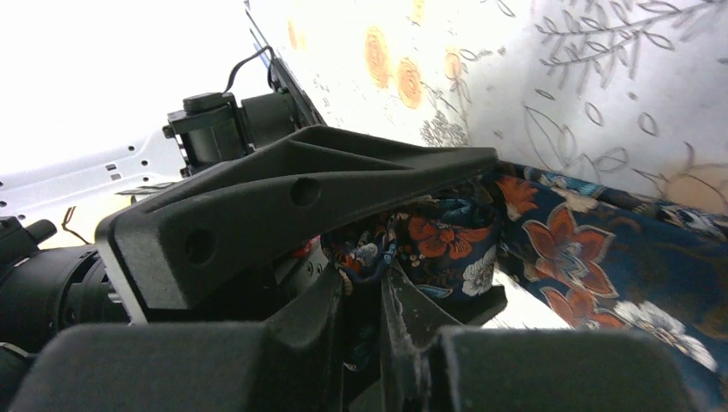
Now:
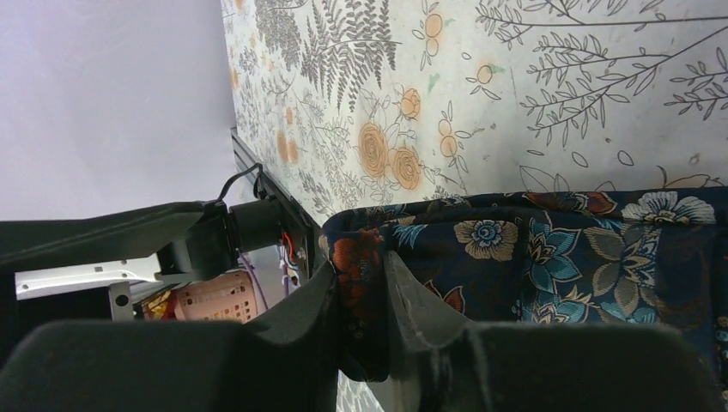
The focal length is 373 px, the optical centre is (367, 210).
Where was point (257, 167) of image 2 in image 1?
[269, 51]
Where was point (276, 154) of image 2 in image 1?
[286, 39]
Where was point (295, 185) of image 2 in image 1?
[306, 80]
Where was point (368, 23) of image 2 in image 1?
out of view
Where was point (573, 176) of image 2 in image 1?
[582, 133]
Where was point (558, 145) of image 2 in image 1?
[572, 90]
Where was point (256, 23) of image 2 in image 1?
out of view
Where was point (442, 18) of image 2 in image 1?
out of view
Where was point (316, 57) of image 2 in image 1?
out of view
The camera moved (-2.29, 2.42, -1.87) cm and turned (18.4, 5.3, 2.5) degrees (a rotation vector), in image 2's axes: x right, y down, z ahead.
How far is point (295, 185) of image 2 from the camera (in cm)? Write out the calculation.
In image 1: (306, 80)
Lens distortion: small
With the camera's turn undone = (306, 80) rotated by (-18.4, -5.3, -2.5) degrees = (271, 207)
Disparity in x = 271 - 295 = -24 px
Pixels from centre = 271 - 367 = -96 px
Depth = (focal length * move right - pixels from centre * move ahead) / disparity = (373 * (-2.29) - (-96) * (-1.87)) / (-24) = (-854.17 - 179.52) / (-24) = -1033.69 / (-24) = 43.1 cm
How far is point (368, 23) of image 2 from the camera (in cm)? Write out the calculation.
In image 1: out of view, so can't triangulate
Estimated depth ~ 23.5 cm
